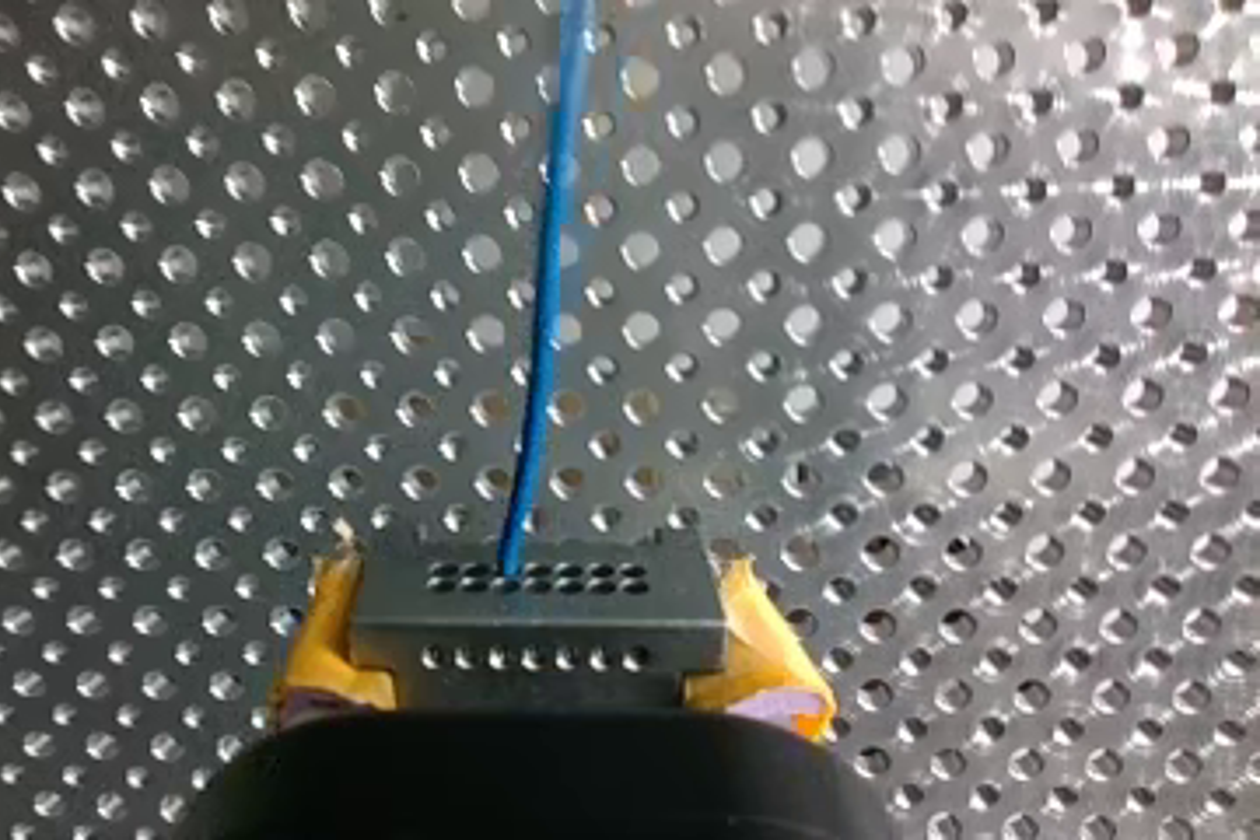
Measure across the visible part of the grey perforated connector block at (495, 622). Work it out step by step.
True span ≈ 3.9 cm
Edge pixels: (354, 624), (722, 620)
Span in the image = √((722 - 354)² + (624 - 620)²) = 368 px
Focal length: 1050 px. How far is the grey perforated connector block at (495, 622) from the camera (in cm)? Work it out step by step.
Distance = focal length × true span / span in the image = 1050 × 3.9 / 368 = 11.1 cm
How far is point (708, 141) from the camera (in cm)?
25.4
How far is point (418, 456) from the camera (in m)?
0.28
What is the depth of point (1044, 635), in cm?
27.6
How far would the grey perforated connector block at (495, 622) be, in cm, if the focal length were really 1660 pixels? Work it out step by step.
Distance = focal length × true span / span in the image = 1660 × 3.9 / 368 = 17.6 cm
